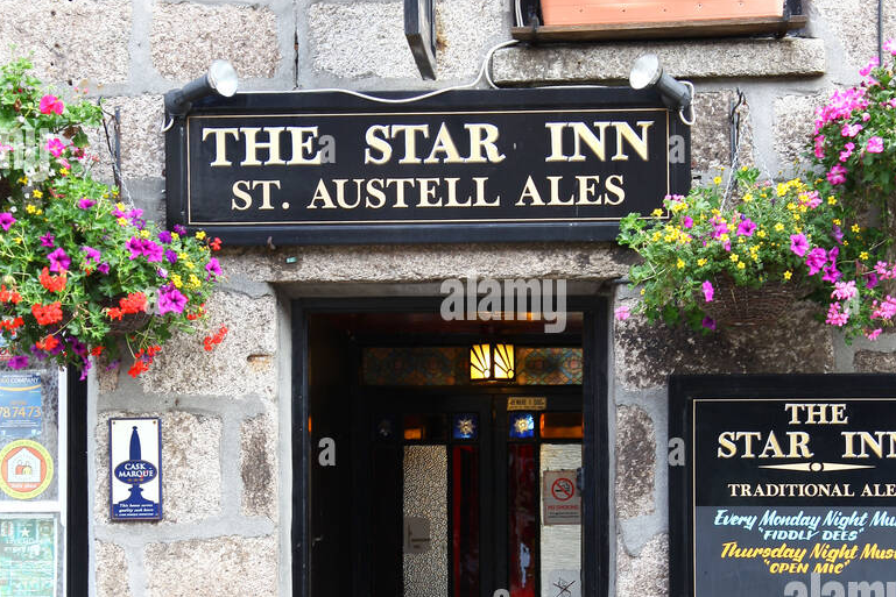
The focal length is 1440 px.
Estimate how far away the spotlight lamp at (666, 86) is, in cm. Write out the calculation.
Edges: (629, 74), (694, 119)
Physical span ≈ 27.8 cm
Apparent span = √((694 − 629)² + (119 − 74)²) = 79 px
Depth = focal length × physical span / apparent span = 1440 × 27.8 / 79 = 506.7 cm
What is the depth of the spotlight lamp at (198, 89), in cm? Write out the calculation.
Edges: (165, 111), (236, 72)
Physical span ≈ 29.1 cm
Apparent span = √((236 − 165)² + (111 − 72)²) = 81 px
Depth = focal length × physical span / apparent span = 1440 × 29.1 / 81 = 517.3 cm
